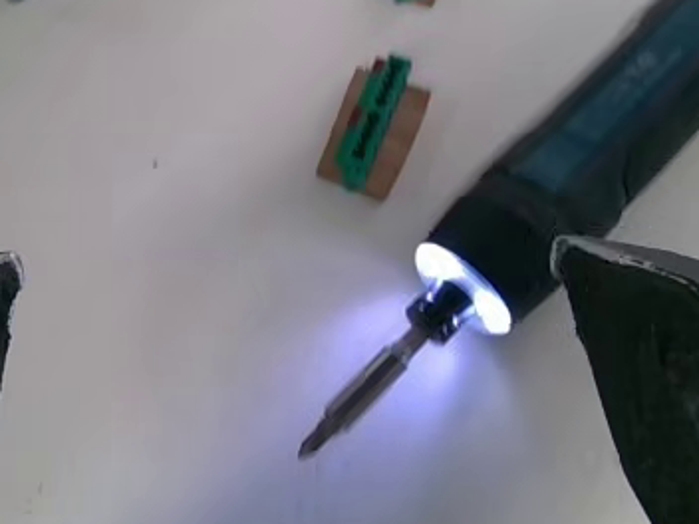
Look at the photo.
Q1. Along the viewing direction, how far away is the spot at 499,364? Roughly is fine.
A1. It's about 25 cm away.

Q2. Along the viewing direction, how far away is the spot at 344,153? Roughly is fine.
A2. It's about 27 cm away.

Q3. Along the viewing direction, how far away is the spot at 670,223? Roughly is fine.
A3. It's about 26 cm away.

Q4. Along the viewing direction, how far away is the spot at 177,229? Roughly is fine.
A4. It's about 26 cm away.

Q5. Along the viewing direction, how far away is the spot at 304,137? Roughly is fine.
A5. It's about 27 cm away.

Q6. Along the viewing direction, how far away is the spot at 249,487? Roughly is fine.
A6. It's about 24 cm away.

